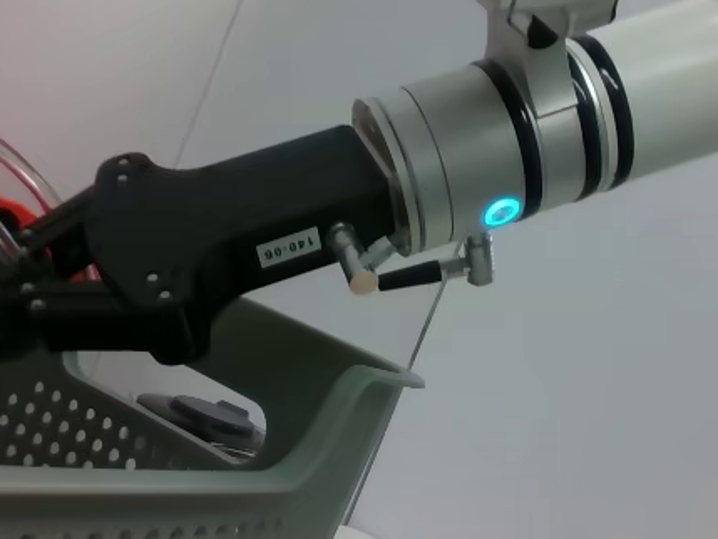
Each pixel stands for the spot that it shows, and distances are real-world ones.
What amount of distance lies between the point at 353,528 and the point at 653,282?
0.338m

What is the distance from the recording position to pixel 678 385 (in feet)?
2.698

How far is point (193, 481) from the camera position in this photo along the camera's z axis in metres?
0.249

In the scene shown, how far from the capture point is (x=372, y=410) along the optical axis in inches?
12.74

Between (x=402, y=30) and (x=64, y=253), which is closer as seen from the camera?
(x=64, y=253)

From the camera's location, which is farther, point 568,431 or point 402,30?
point 568,431

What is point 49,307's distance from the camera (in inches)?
13.21

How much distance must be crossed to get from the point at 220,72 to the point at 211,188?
265 mm

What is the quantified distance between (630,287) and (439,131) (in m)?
0.552

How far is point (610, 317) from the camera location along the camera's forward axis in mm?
850

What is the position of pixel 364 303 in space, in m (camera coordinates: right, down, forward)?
(0.004, 0.031, 0.911)

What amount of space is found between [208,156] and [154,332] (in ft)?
0.937

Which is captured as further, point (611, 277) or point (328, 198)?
point (611, 277)

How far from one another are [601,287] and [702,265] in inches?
3.23

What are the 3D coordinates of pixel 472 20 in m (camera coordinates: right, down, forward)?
(0.089, -0.194, 0.800)

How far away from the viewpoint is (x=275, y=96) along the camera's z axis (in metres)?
0.636

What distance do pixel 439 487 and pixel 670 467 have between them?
195 millimetres

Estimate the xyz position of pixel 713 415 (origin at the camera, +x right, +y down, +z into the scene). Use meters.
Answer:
(0.284, 0.117, 0.810)

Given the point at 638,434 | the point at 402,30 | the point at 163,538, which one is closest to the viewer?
the point at 163,538

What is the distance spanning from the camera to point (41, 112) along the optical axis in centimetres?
49.9

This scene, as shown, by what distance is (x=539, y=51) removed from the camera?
0.327 metres

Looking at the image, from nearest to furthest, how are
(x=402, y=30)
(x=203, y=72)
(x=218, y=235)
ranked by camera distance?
(x=218, y=235), (x=203, y=72), (x=402, y=30)

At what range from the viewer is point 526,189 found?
34.7 centimetres
